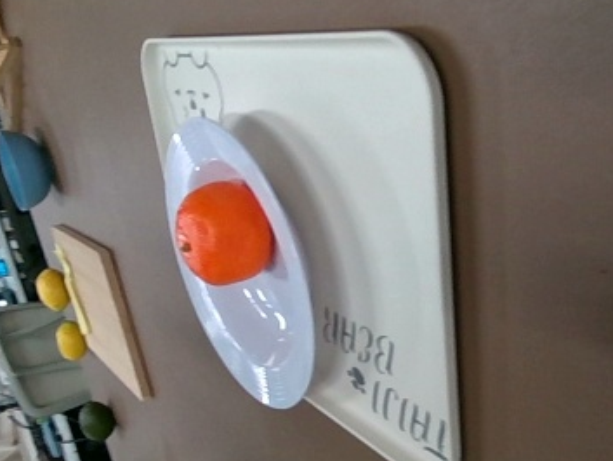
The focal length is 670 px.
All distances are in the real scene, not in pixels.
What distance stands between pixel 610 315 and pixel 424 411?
0.16m

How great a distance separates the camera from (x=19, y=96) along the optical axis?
1.21m

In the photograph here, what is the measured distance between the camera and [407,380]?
1.323 feet

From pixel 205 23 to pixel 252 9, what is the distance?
0.08m

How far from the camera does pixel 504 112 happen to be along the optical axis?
286 mm

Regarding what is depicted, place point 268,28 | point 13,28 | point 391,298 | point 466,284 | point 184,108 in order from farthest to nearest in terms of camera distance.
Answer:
point 13,28
point 184,108
point 268,28
point 391,298
point 466,284

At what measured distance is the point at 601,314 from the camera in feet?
0.87

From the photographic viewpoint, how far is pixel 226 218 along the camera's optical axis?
0.47 meters

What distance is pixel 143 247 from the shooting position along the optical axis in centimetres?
84.1

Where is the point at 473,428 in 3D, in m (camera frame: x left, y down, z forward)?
(-0.093, 0.111, 0.361)

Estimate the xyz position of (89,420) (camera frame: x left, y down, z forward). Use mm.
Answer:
(450, 397, 1432)

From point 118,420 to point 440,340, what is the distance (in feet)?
3.76

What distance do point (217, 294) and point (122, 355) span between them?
54.0 cm

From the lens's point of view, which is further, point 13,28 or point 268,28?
point 13,28

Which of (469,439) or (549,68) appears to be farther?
(469,439)

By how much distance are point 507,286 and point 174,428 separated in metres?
0.78

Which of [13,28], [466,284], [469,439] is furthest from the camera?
[13,28]

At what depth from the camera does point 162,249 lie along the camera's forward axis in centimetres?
77.1

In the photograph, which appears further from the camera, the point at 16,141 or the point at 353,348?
the point at 16,141

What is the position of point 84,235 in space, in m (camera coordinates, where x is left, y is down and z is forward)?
(0.348, 0.011, 1.112)

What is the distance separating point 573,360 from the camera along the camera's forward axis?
28.4cm

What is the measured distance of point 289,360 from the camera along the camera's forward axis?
492 millimetres

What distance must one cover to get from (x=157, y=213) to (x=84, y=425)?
86.6 centimetres
